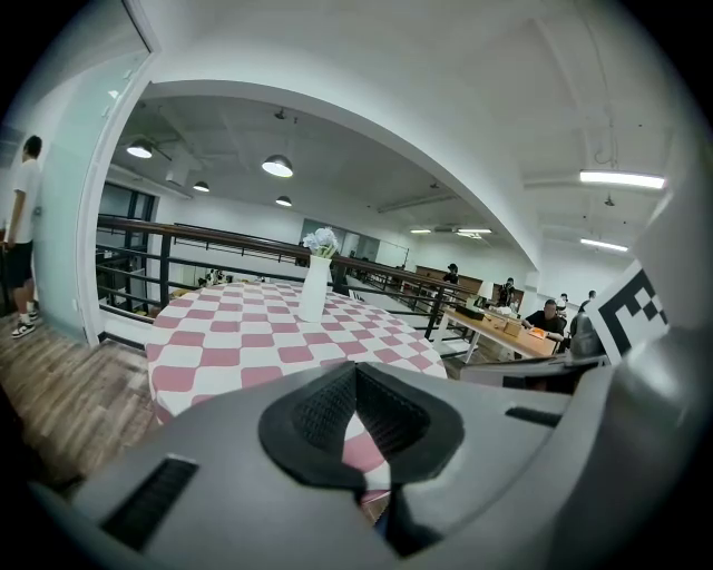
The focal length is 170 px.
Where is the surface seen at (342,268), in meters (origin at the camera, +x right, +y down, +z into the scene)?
(-0.096, -0.099, 1.302)

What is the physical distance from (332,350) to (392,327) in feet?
1.19

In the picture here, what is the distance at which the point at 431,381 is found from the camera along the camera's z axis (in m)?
0.08

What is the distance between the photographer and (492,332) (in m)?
1.08

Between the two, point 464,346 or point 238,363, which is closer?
point 238,363

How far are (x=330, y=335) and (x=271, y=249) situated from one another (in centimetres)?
85.1

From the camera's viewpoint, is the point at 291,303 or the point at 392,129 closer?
the point at 291,303

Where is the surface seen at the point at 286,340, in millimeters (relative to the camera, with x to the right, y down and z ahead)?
(-188, 162, 434)

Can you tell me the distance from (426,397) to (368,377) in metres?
0.04

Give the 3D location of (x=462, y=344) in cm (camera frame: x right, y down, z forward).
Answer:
(171.1, 100.3, 231.8)

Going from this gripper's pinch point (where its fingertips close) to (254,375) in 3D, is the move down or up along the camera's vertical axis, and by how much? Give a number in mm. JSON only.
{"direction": "down", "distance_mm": 131}

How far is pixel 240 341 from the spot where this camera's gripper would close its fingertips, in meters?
0.40

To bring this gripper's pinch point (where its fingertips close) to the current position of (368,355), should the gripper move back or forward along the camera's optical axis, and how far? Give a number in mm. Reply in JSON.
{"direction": "forward", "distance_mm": 351}

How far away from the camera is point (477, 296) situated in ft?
4.70

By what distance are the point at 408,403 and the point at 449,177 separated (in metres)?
2.22

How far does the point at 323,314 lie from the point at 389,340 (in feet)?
0.92

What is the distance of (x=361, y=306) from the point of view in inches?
36.67

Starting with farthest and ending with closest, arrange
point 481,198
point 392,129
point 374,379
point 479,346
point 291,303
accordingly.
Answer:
1. point 479,346
2. point 481,198
3. point 392,129
4. point 291,303
5. point 374,379

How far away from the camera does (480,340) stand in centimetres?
283.7

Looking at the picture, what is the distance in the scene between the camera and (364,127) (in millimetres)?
1157

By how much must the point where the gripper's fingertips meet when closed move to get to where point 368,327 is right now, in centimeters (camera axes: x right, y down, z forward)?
(4.5, 13.3, 55.0)

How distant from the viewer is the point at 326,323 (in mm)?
612

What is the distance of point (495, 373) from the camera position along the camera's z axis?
0.323 feet

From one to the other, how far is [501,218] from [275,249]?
3193 millimetres

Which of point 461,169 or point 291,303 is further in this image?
point 461,169

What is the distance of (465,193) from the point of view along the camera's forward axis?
1.78m

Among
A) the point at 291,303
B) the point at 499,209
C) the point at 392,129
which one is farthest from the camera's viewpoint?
the point at 499,209
